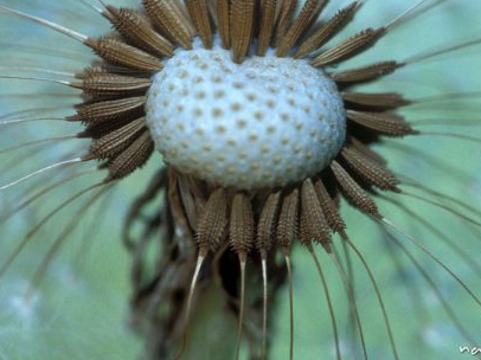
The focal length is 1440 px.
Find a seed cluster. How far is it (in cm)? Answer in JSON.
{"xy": [242, 105], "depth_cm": 5.8}
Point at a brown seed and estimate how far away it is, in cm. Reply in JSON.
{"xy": [196, 4], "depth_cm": 6.0}
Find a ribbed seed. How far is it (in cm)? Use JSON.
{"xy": [243, 18], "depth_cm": 5.9}
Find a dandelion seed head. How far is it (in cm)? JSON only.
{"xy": [245, 117], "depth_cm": 5.8}
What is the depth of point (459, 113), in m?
0.070
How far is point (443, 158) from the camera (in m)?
0.071
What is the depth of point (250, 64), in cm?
5.9
